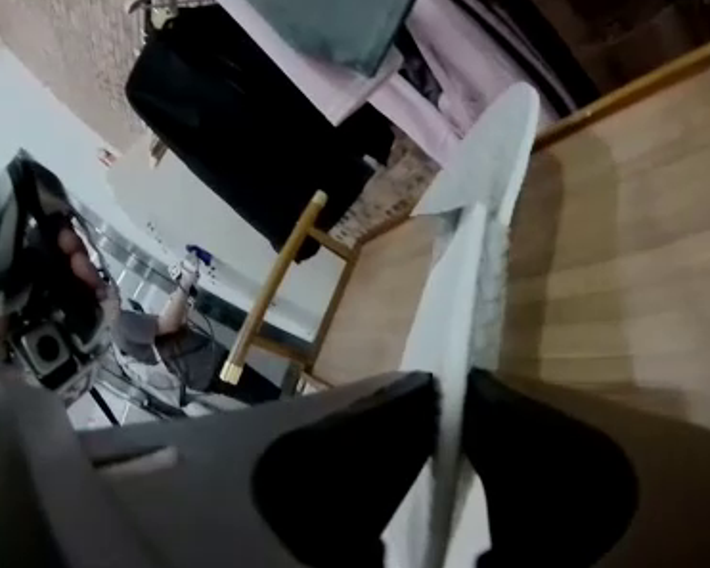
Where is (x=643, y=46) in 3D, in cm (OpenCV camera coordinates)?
(24.3, -21.0, 11.6)

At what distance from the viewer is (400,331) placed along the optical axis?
0.33m

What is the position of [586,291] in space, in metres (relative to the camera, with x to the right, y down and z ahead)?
(0.134, 0.010, 0.136)

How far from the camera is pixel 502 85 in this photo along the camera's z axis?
0.27m

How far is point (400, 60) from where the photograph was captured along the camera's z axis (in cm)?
27.6

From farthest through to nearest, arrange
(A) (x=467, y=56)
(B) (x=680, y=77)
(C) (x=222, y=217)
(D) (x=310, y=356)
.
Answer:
(C) (x=222, y=217), (D) (x=310, y=356), (A) (x=467, y=56), (B) (x=680, y=77)

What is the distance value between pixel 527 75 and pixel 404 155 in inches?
29.28

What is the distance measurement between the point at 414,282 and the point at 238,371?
337 millimetres

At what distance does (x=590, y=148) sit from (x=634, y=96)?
6.0 cm

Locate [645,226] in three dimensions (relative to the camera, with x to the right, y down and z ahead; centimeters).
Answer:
(16.3, -2.7, 10.8)

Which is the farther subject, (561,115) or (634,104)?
(561,115)

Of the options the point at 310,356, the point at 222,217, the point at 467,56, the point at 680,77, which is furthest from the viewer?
the point at 222,217

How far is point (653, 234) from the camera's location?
103 mm

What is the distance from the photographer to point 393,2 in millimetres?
194

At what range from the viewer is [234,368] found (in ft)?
1.62

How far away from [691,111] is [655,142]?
0.119 feet

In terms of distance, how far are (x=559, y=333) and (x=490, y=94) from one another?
1.014ft

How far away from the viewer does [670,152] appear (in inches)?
3.81

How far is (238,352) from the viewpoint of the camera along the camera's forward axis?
0.50 meters

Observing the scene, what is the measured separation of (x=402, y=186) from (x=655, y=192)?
3.533 ft

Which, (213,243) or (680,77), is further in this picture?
(213,243)

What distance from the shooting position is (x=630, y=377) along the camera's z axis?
0.324ft

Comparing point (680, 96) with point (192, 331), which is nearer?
point (680, 96)
